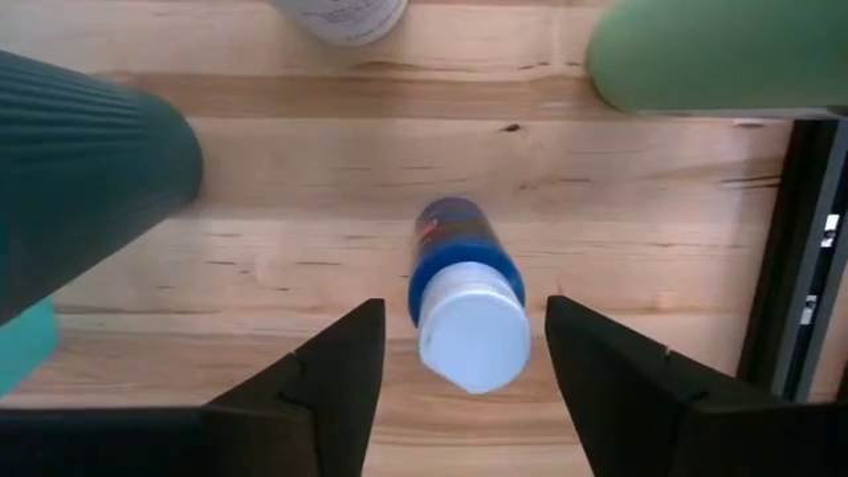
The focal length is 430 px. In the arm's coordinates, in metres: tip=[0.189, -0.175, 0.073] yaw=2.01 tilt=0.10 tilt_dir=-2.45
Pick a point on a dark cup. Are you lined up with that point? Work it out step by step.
Dark cup: at (80, 186)
Going straight down, the gripper lands at: (473, 312)
Gap right in the image ≈ -0.098 m
Gap up in the image ≈ 0.032 m
Image right, in the arm's axes = (cos(yaw), sin(yaw)) = (cos(2.01), sin(2.01)) = (-0.425, 0.905)
Image up, in the arm's axes = (-sin(yaw), cos(yaw)) = (-0.905, -0.425)
Move = gap right × image right + gap up × image up = -0.098 × (-0.425, 0.905) + 0.032 × (-0.905, -0.425) = (0.013, -0.102) m
New position = tip + move = (0.189, -0.175) + (0.013, -0.102) = (0.202, -0.277) m
Length of the move = √(0.013² + (-0.102)²) = 0.103 m
Lined up (within 0.02 m)? 0.103 ≥ 0.02, so no
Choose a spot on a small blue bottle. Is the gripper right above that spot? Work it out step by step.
Small blue bottle: at (463, 298)
Going straight down, the gripper lands at: (473, 312)
Gap right in the image ≈ -0.003 m
Gap up in the image ≈ 0.008 m
Image right, in the arm's axes = (cos(yaw), sin(yaw)) = (cos(2.01), sin(2.01)) = (-0.425, 0.905)
Image up, in the arm's axes = (-sin(yaw), cos(yaw)) = (-0.905, -0.425)
Move = gap right × image right + gap up × image up = -0.003 × (-0.425, 0.905) + 0.008 × (-0.905, -0.425) = (-0.006, -0.006) m
New position = tip + move = (0.189, -0.175) + (-0.006, -0.006) = (0.183, -0.181) m
Length of the move = √((-0.006)² + (-0.006)²) = 0.008 m
Lined up (within 0.02 m)? 0.008 < 0.02, so yes
